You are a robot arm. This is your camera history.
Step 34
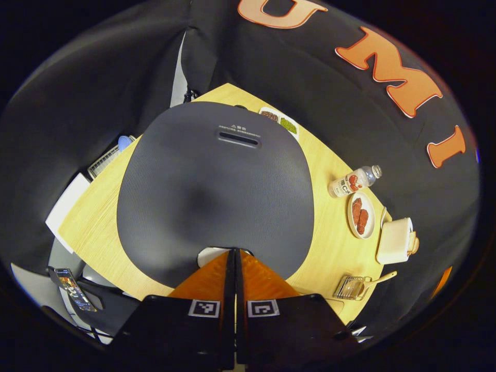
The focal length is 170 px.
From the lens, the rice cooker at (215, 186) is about 6 inches away.
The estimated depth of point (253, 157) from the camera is 7 inches.
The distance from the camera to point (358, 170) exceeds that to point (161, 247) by 11 inches.
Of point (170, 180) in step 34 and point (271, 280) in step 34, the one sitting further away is point (170, 180) in step 34.
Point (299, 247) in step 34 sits 7 inches from the camera.
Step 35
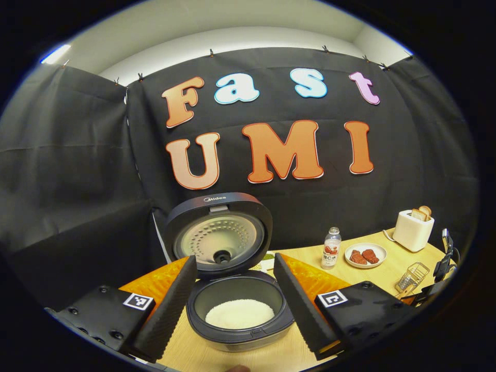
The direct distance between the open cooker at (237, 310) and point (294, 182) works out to 24 inches.
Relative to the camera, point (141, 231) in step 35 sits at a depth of 31 inches.
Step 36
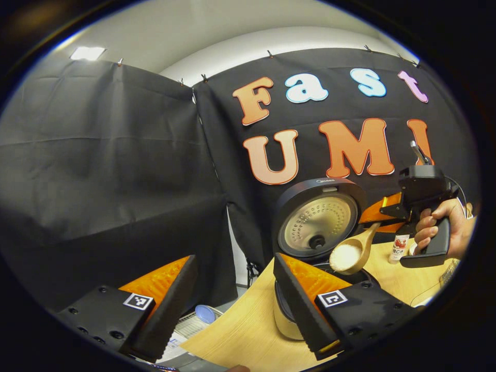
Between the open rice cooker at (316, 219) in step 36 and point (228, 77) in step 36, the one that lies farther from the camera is point (228, 77) in step 36.
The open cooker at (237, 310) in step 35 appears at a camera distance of 12 inches.
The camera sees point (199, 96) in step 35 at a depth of 30 inches.
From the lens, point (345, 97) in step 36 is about 24 inches away.
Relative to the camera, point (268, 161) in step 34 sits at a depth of 8 inches.
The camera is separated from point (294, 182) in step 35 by 29 inches.
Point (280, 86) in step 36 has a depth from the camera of 31 inches.
